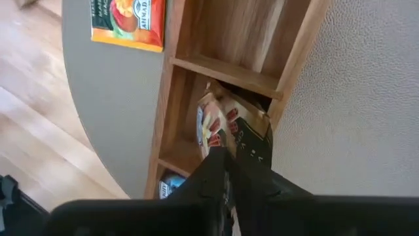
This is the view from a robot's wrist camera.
- up/down move to align with the pale beige tea sachet at (218,120) (tool frame): 12 mm up.
- claw alignment to the orange sachet at (127,23): 80 mm left, 69 mm up.
- the pale beige tea sachet at (218,120) along-axis offset from fingertips: 20 mm.
- the orange sachet at (127,23) ahead of fingertips along the tool axis: 104 mm.
- hand move to the dark blue sachet at (171,183): 40 mm left, 53 mm down, 47 mm forward.
- the pale beige tea sachet at (218,120) lateral position vs fingertips: 4 mm left.
